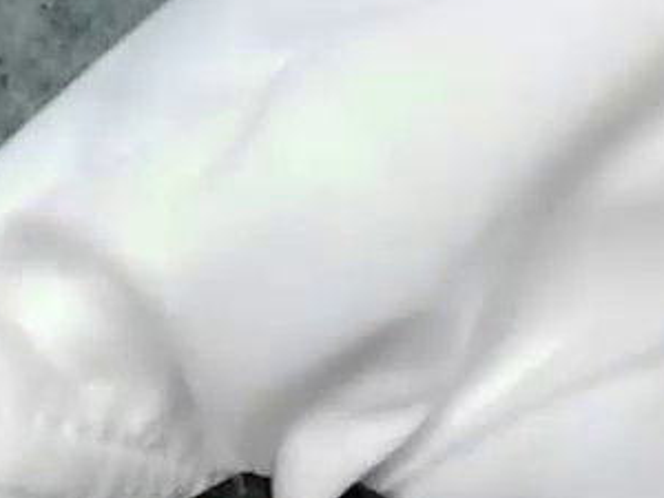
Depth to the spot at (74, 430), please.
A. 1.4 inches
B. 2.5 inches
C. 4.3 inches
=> C
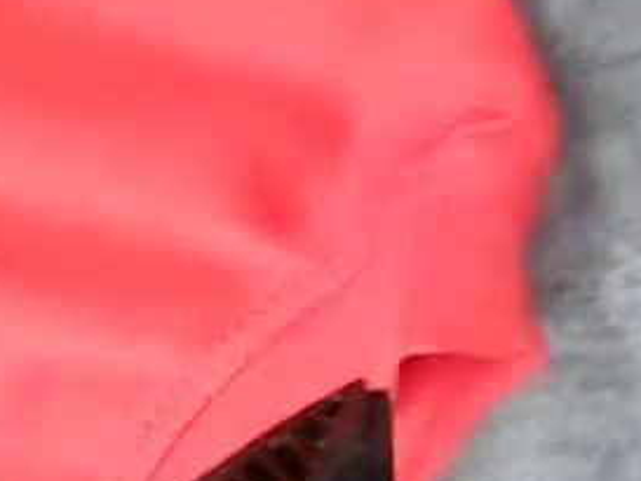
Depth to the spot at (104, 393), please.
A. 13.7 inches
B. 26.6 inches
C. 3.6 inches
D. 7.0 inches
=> D
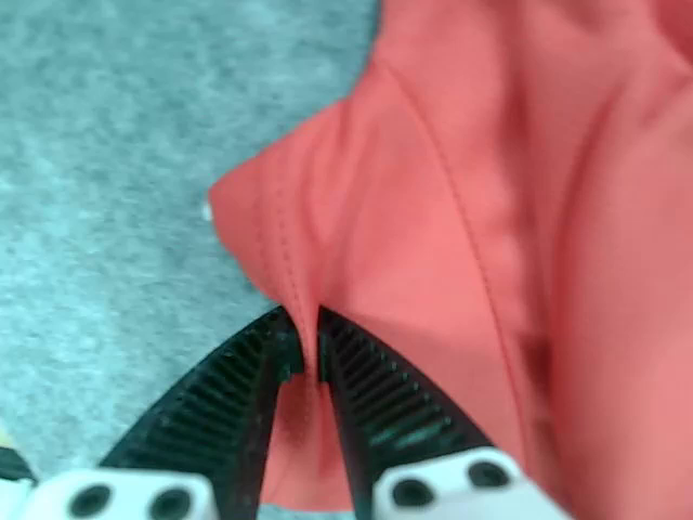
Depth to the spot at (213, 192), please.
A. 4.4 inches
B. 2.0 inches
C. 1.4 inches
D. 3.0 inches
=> A
